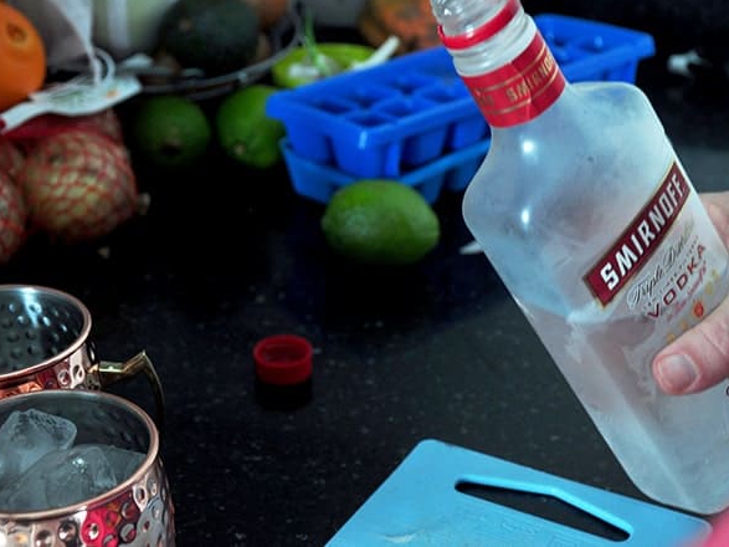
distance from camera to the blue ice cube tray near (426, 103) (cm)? 98.5
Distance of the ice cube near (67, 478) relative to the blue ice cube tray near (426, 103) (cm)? 44.2
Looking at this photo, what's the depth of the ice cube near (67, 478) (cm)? 60.2
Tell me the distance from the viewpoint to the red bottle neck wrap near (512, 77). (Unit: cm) 60.5
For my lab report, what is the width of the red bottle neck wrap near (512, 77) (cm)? 3.2
